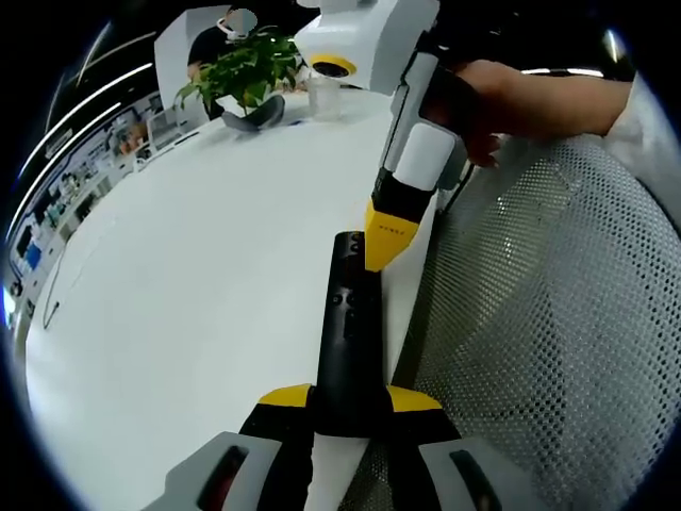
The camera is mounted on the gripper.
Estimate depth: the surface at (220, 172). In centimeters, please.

31.7 centimeters

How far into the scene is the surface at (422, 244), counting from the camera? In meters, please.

0.199 meters

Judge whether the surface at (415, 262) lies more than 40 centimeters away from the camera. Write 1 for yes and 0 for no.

0

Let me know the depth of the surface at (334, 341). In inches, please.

4.9 inches

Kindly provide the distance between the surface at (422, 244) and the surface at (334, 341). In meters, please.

0.124 meters

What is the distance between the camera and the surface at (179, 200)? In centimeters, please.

27.4 centimeters

